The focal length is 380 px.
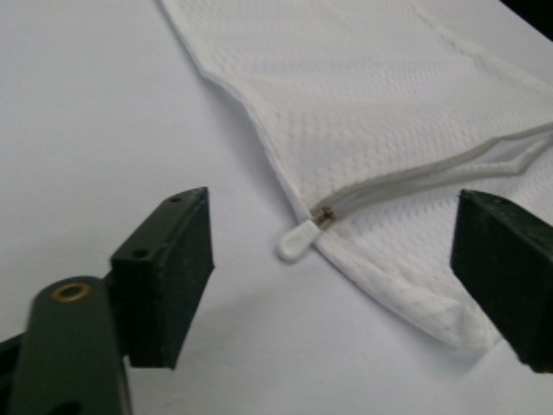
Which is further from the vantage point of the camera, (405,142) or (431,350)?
(405,142)

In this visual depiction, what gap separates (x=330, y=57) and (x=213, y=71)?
3.86 inches

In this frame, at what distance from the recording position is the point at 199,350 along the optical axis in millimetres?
135

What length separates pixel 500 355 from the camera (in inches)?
6.64

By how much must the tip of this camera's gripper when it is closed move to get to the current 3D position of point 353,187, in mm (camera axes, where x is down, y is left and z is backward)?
(-13, -26, -88)

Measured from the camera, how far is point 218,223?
0.556ft

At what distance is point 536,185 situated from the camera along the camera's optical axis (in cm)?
25.9

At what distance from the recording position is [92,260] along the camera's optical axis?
14.4cm

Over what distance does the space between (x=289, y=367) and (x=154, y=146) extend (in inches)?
4.64

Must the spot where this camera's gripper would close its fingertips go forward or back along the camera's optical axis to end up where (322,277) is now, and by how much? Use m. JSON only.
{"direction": "forward", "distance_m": 0.056}

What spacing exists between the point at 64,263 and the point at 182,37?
162 mm

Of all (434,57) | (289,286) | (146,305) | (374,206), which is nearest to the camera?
(146,305)

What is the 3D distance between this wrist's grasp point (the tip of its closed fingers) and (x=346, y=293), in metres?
0.067

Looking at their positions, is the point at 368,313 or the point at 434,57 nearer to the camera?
the point at 368,313

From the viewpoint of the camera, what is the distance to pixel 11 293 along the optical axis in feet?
0.428

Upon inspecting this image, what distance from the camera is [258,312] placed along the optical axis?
14.9cm

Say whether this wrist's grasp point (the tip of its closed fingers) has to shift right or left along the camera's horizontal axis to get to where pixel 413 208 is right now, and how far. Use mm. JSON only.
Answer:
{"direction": "right", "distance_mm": 62}

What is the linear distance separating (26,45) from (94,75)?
1.44 inches

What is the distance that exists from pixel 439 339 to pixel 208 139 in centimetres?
14.8

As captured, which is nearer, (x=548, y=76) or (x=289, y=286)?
(x=289, y=286)

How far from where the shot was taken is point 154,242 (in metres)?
0.072

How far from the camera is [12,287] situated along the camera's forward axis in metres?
0.131

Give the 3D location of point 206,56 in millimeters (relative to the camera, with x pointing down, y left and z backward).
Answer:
(-93, 43, -233)

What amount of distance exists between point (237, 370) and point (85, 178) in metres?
0.101

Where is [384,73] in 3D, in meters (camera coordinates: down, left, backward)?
(-0.105, -0.085, -0.288)

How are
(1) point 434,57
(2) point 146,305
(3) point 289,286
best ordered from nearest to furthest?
(2) point 146,305 → (3) point 289,286 → (1) point 434,57

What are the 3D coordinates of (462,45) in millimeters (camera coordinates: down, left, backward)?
(-164, -189, -370)
